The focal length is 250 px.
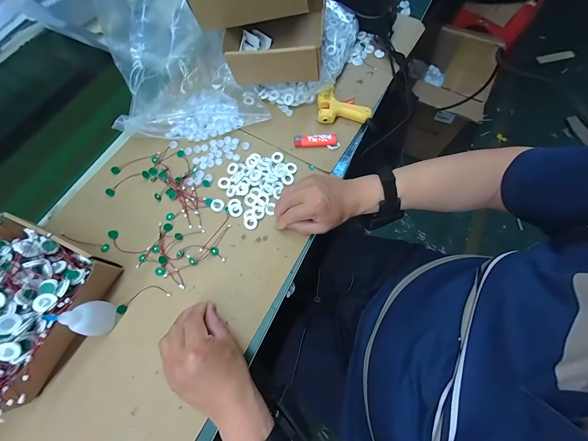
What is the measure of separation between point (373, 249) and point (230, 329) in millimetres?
350

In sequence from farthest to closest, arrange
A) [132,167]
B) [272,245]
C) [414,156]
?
[414,156] → [132,167] → [272,245]

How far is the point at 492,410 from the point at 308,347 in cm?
35.5

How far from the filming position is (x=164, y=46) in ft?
1.93

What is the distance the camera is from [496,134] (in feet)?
4.51

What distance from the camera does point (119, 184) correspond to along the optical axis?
464mm

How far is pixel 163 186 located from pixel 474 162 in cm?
52.5

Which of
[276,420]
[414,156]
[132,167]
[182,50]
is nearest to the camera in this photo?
[276,420]

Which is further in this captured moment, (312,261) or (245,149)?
(312,261)

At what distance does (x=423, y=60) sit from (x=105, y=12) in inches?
50.10

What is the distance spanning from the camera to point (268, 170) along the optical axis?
1.507 ft

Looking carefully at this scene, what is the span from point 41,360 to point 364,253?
544 millimetres

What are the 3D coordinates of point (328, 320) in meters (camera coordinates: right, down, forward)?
(0.072, 0.212, 0.522)

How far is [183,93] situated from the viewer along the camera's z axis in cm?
52.3

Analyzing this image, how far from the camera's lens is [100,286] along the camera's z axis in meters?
0.36

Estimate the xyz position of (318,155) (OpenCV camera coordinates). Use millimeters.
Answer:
(46, -125, 476)

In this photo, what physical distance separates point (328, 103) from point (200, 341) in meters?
0.47

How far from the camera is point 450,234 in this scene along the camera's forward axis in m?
1.12

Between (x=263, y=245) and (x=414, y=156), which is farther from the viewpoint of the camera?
(x=414, y=156)

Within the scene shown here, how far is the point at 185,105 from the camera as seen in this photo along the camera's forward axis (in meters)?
0.52

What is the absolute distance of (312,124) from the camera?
50.8 centimetres

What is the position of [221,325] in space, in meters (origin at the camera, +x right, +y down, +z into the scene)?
(-0.107, 0.154, 0.360)
